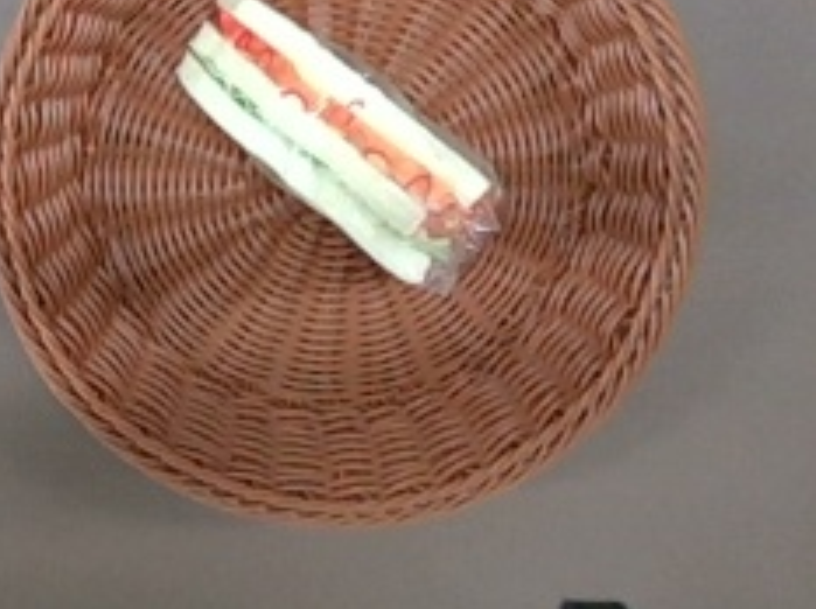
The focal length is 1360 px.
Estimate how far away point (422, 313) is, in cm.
60.3
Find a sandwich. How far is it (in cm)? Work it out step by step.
Location: (337, 138)
Edge pixels: (290, 192), (381, 85)
Size in the image = √((381 − 290)² + (192 − 85)²) = 140 px
Physical size ≈ 5.2 cm
Depth = focal length × physical size ÷ size in the image = 1360 × 5.2 ÷ 140 = 50.5 cm
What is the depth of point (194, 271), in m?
0.599
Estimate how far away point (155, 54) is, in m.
0.582
